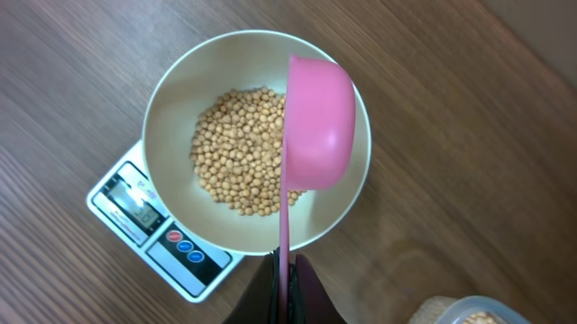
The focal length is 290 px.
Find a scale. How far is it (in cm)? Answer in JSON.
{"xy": [193, 265], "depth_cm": 28.1}
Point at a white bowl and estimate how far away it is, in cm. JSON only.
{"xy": [239, 61], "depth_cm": 24.9}
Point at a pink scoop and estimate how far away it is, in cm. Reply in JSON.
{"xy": [319, 112], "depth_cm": 12.7}
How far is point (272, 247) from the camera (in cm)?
21.7
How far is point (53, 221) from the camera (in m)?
0.289
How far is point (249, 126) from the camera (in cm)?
26.9
